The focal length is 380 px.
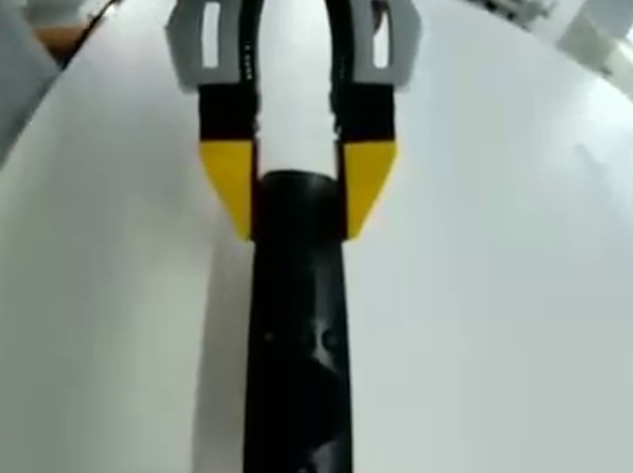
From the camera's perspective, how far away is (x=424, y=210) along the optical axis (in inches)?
9.91

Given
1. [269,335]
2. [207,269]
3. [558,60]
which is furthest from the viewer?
[558,60]

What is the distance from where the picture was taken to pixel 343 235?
16.2 centimetres

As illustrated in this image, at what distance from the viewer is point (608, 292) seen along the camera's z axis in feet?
0.880

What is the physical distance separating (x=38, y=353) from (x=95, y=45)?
11.74 inches

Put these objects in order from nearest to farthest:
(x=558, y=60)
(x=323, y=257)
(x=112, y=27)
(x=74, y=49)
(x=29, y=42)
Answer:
(x=323, y=257), (x=29, y=42), (x=74, y=49), (x=112, y=27), (x=558, y=60)

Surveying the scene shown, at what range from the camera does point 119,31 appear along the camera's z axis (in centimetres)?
31.3

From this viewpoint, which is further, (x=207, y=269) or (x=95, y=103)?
(x=95, y=103)

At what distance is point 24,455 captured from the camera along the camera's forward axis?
4.55 inches

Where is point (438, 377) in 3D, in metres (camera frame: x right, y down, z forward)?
(0.067, 0.074, 0.188)

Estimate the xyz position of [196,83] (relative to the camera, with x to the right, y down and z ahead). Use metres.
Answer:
(-0.044, -0.060, 0.133)

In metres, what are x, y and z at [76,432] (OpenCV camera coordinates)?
(-0.110, 0.085, 0.130)

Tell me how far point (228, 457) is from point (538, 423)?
0.607 ft

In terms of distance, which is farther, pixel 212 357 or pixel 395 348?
pixel 395 348

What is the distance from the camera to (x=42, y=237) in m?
0.178

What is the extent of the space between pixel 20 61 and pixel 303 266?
0.300 meters

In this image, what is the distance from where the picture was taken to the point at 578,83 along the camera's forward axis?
1.908 ft

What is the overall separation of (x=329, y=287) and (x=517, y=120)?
1.166ft

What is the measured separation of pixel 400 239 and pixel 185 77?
0.512ft

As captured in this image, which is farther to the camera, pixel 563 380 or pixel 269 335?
pixel 563 380

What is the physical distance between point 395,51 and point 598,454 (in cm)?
28.1

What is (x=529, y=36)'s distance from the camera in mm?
650

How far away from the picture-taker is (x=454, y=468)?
0.531 feet
